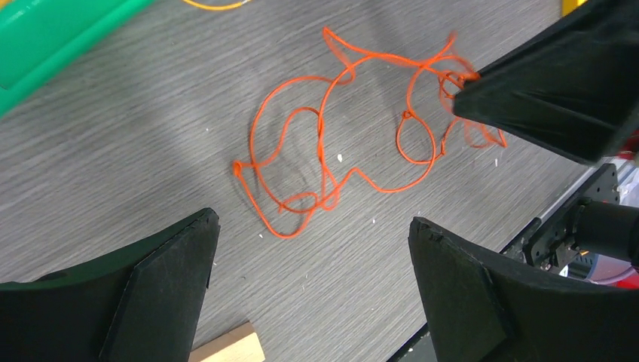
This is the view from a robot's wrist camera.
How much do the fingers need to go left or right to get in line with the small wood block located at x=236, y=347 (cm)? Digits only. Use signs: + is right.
-5.1

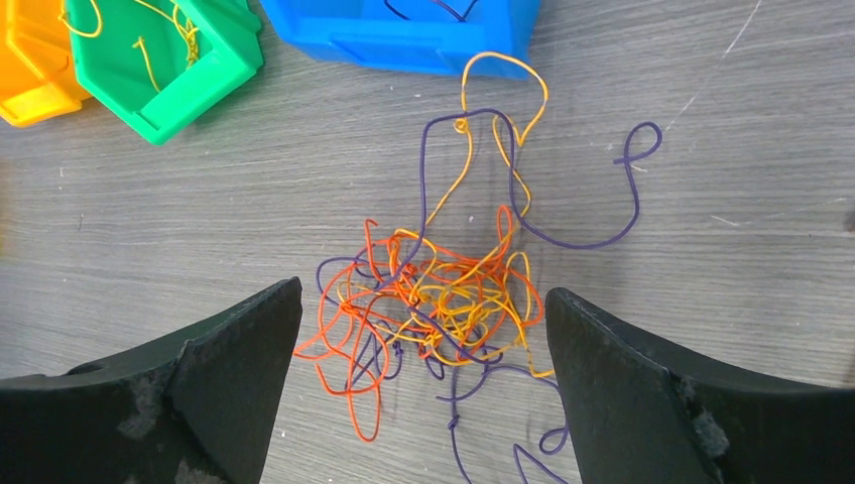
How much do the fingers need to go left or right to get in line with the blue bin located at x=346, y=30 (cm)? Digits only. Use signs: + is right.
-4.5

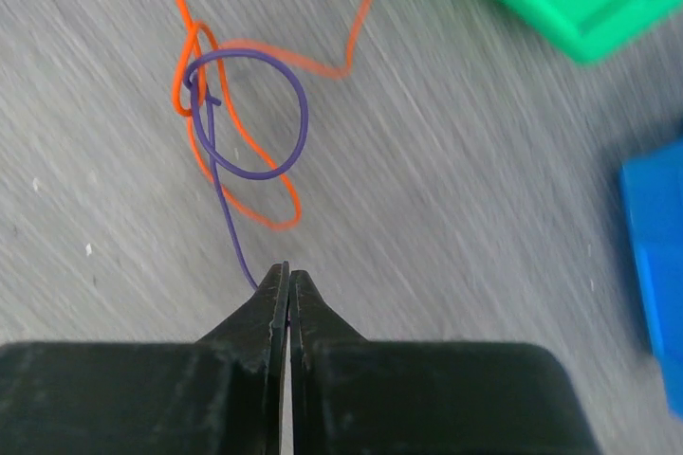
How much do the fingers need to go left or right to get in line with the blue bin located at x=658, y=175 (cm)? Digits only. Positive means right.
16.1

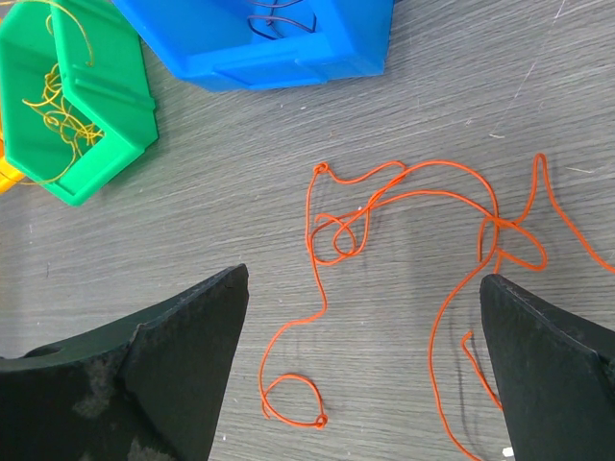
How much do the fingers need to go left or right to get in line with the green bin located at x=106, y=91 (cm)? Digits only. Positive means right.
-22.1

